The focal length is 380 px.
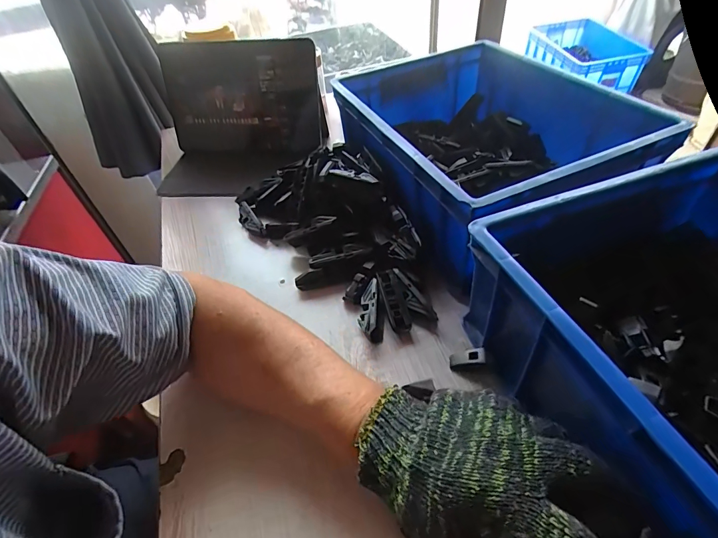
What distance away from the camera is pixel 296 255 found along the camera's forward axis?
485 millimetres

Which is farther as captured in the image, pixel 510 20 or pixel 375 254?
pixel 510 20

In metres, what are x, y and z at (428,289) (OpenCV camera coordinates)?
(0.075, 0.023, 0.413)

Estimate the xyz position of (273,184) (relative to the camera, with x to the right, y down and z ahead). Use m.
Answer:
(-0.117, -0.115, 0.525)

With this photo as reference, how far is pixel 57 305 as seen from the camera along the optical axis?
220mm

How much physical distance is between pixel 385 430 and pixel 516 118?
1.596 feet

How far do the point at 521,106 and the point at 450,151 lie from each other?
4.64 inches

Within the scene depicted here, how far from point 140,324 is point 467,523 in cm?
23.9

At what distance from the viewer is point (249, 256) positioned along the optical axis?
518 millimetres

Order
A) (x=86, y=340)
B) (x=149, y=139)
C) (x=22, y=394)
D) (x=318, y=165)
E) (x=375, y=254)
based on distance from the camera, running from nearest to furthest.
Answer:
(x=22, y=394), (x=86, y=340), (x=375, y=254), (x=318, y=165), (x=149, y=139)

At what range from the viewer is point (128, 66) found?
633 millimetres

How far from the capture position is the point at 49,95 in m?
0.712

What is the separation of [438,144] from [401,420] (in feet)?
1.395

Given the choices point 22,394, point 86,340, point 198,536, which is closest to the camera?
point 22,394

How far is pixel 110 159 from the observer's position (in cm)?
75.2

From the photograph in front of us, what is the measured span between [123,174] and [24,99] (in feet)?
0.725

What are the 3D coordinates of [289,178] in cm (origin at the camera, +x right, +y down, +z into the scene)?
(-9.3, -12.1, 51.1)

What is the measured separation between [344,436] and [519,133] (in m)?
0.488

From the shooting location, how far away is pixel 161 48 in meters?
0.688

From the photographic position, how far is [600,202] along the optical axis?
1.056 ft

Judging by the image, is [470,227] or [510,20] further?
[510,20]

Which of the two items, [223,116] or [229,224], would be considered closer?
[229,224]

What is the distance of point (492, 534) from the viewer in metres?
0.196
